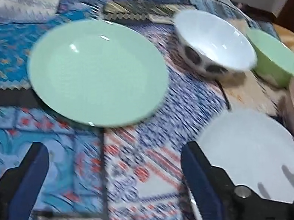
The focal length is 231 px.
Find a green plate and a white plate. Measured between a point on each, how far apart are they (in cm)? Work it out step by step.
Green plate: at (97, 73), depth ~ 29.9 cm
White plate: at (258, 163), depth ~ 22.8 cm
Offset in the image plane ~ 22.4 cm
Depth offset = 29.9 - 22.8 = 7.1 cm
Straight-line distance = sqrt(offset in the image plane**2 + depth offset**2) = sqrt(22.4**2 + 7.1**2) = 23.5 cm
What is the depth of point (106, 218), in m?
0.188
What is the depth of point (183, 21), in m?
0.343
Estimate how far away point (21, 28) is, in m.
0.448
